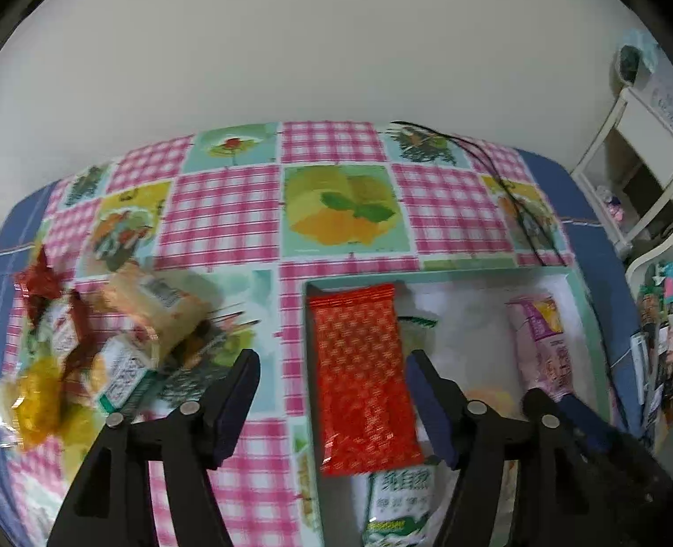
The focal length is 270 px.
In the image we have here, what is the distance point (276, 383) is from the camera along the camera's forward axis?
17.9 centimetres

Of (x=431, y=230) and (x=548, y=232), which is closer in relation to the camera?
(x=431, y=230)

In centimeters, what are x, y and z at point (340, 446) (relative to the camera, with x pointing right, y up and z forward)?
(0.3, -10.0, 13.6)

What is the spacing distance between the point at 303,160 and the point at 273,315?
175 mm

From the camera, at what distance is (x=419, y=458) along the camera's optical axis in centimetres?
12.9

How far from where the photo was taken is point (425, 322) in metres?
0.194

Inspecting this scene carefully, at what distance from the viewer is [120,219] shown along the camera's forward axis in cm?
23.2

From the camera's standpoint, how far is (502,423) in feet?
0.205

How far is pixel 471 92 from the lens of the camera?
29.8 centimetres

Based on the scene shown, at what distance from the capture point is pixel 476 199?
0.908 feet

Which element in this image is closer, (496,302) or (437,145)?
(496,302)

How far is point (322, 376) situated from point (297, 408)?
40 mm

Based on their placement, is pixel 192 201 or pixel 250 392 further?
pixel 192 201

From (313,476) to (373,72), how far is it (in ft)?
1.345

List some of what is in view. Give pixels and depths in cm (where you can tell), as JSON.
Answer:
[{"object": "tray", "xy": [585, 308]}, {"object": "red packet", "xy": [361, 379], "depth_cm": 15.4}, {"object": "purple roll pack", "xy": [541, 334], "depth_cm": 17.0}, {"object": "checked worktop", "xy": [332, 188], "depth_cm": 26.3}, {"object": "green-and-white biscuit pack", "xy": [399, 507], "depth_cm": 11.8}]

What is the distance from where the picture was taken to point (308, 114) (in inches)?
12.53

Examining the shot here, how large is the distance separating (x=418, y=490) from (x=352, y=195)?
254 millimetres

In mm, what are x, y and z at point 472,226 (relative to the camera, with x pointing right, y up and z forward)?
(142, 50, 257)
